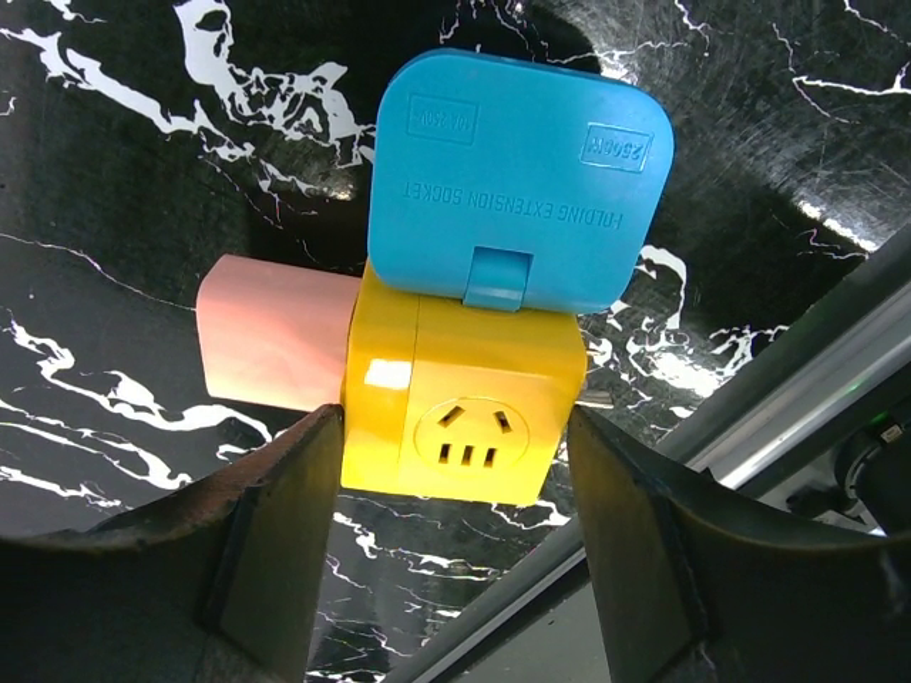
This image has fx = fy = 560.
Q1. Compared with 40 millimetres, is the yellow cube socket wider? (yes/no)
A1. Yes

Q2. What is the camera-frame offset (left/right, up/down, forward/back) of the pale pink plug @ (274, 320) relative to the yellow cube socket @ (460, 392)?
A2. Left by 50 millimetres, up by 18 millimetres, forward by 12 millimetres

